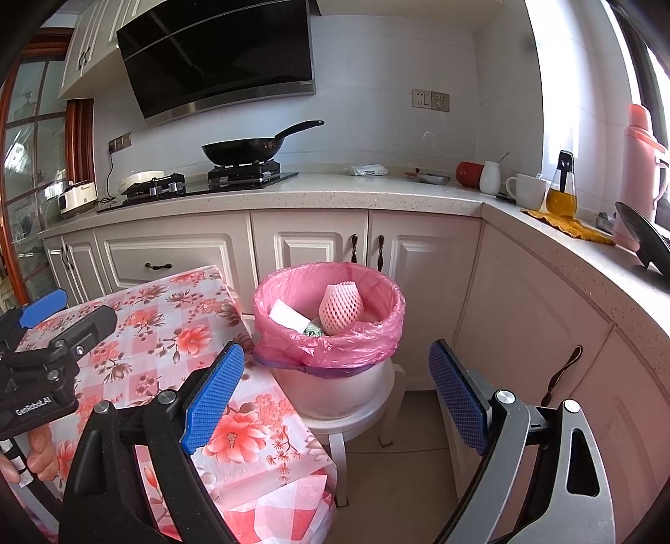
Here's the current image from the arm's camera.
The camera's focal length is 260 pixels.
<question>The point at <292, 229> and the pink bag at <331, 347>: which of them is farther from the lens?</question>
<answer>the point at <292, 229></answer>
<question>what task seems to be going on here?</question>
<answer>maybe tidying up the kitchen</answer>
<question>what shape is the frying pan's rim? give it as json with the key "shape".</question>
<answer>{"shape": "round"}</answer>
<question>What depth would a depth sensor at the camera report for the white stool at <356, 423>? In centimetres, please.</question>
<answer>42.8 centimetres</answer>
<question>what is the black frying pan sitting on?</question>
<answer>the black frying pan is on the gas stove.</answer>
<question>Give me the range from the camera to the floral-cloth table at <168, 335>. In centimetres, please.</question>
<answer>40.2 centimetres</answer>
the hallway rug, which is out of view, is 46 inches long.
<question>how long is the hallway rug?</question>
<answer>46 inches</answer>
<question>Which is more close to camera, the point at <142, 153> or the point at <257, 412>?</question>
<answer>the point at <257, 412></answer>
